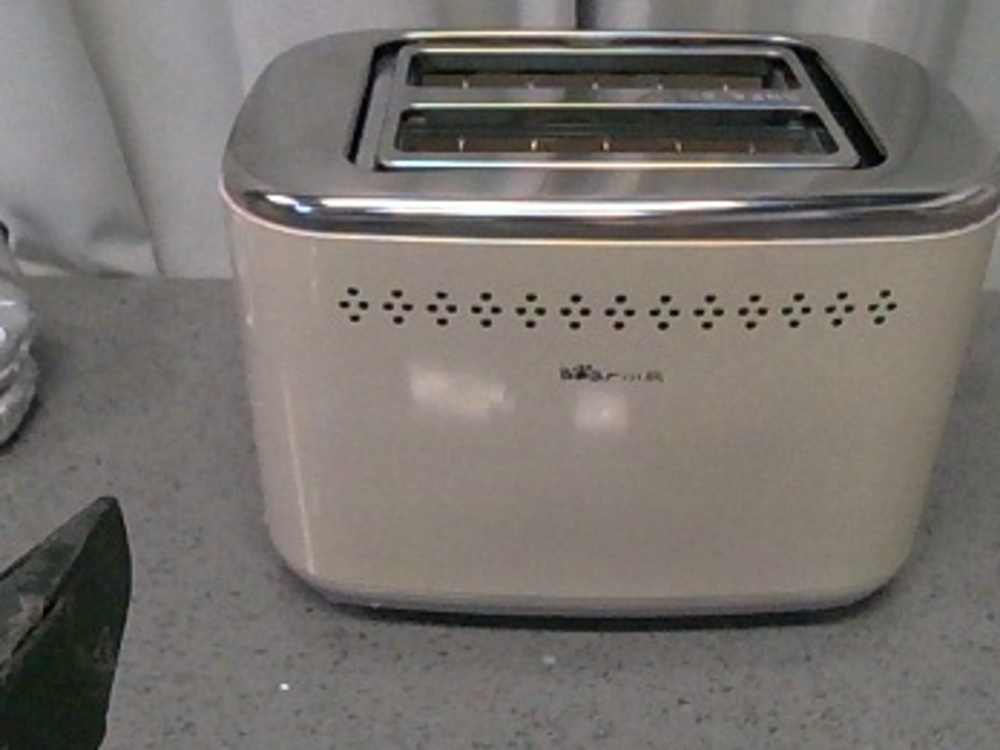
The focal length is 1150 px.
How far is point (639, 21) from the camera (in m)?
0.585
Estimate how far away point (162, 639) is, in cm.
42.2
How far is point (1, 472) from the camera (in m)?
0.502
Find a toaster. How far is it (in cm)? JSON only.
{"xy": [607, 308], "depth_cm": 34.2}
